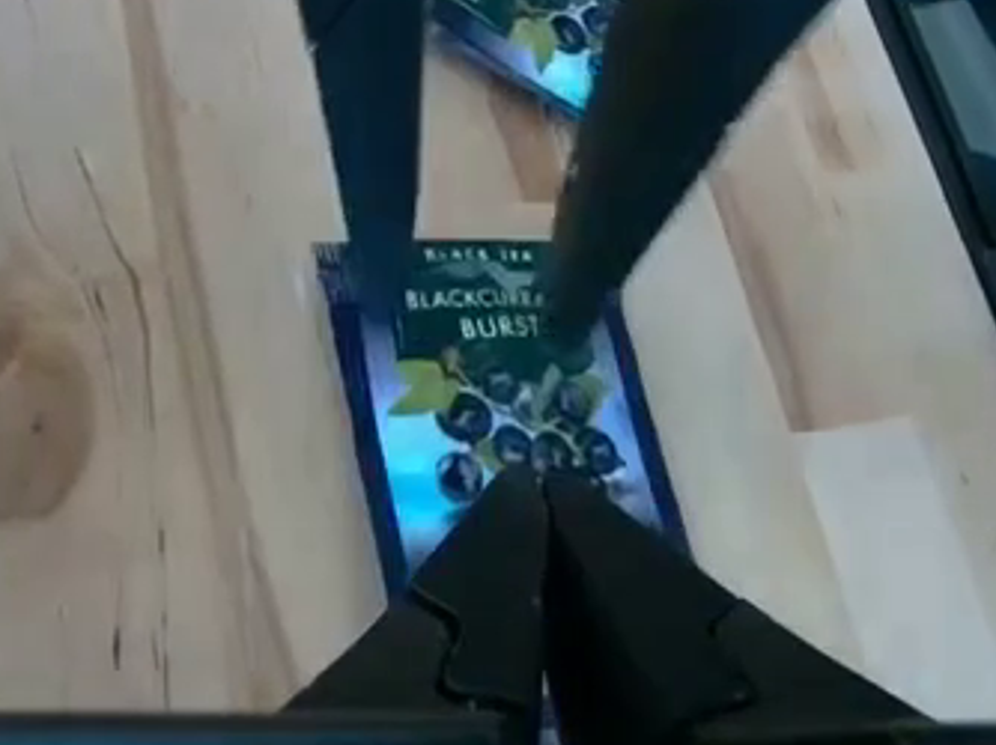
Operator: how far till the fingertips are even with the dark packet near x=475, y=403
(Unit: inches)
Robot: ~2.5 in
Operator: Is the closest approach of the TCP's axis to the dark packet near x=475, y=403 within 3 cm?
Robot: Yes
